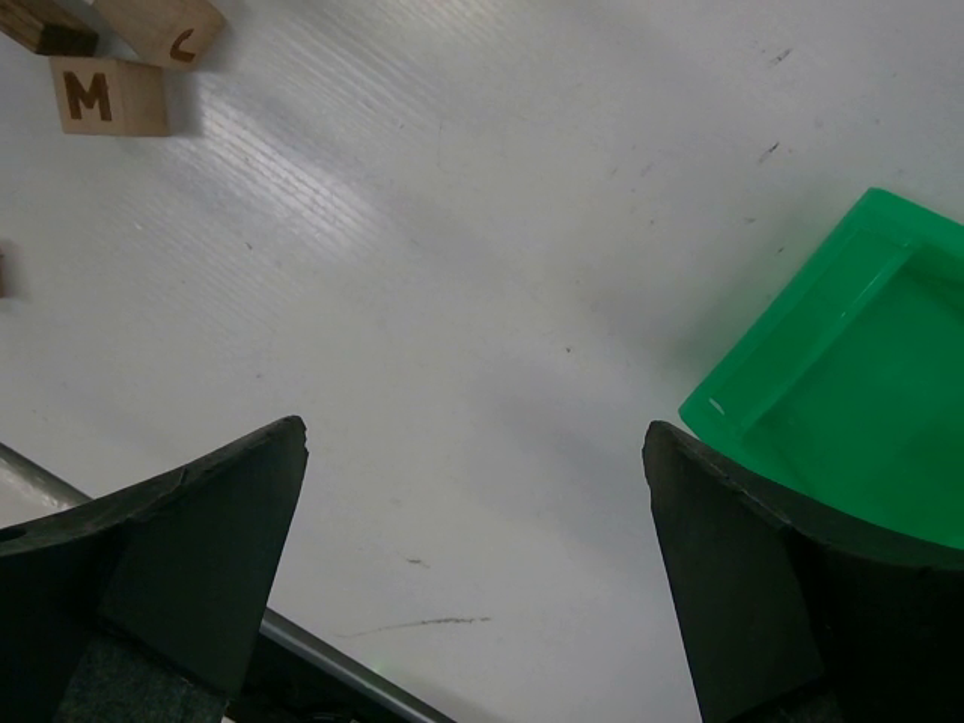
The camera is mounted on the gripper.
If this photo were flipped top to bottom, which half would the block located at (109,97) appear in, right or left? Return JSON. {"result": "left"}
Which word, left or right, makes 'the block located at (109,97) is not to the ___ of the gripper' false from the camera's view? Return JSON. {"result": "left"}
